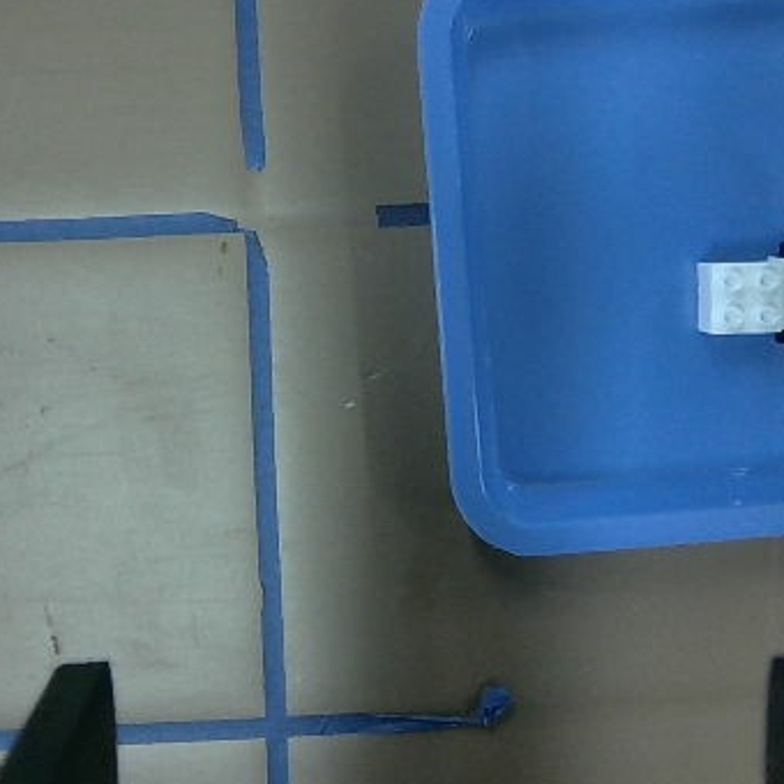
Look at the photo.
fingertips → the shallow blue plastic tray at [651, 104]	383 millimetres
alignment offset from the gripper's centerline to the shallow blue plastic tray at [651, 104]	right: 118 millimetres and up: 104 millimetres
